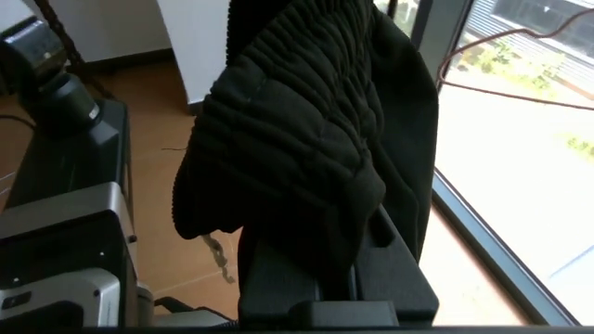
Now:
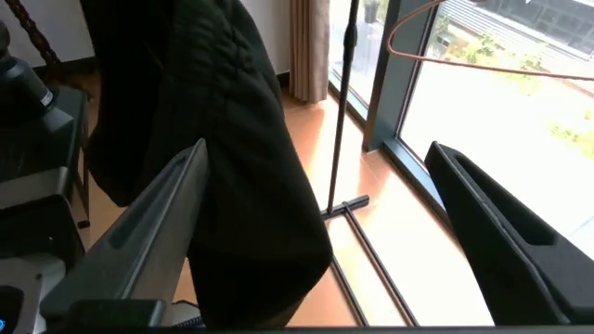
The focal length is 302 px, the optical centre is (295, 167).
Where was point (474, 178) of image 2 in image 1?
on the gripper
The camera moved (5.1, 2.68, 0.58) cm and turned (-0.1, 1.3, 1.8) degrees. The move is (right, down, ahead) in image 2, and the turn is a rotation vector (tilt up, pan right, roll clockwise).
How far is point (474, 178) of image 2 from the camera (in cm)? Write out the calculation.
Same point in image 1: it moves with the camera, so can't triangulate
Depth by eye ≈ 11.6 cm
